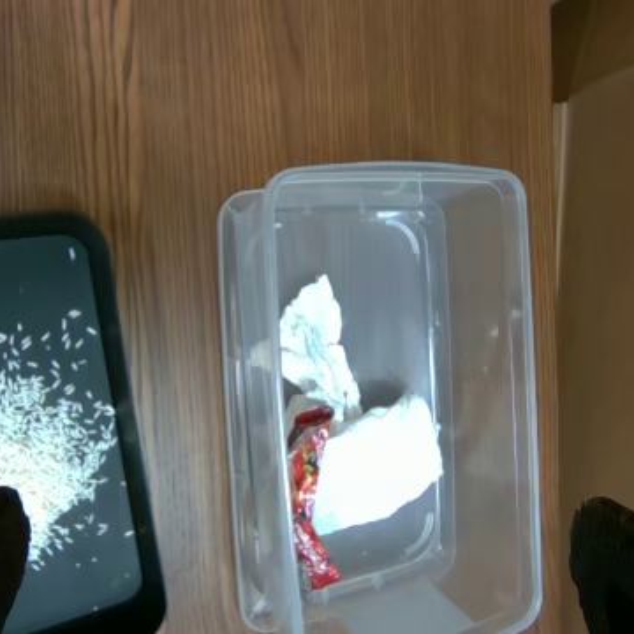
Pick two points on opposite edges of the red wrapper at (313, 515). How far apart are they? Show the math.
Physical span ≈ 12.7 cm
Opposite edges: (309, 411), (317, 589)
Span in pixels = √((317 − 309)² + (589 − 411)²) = 178 px
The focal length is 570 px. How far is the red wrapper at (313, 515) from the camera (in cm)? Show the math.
Distance from the camera = focal length × physical span ÷ span in pixels = 570 × 12.7 ÷ 178 = 40.7 cm
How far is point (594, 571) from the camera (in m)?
0.089
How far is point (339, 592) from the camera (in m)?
0.451
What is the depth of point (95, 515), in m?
0.376
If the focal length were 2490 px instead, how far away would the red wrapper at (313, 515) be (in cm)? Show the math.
Distance from the camera = focal length × physical span ÷ span in pixels = 2490 × 12.7 ÷ 178 = 177.7 cm
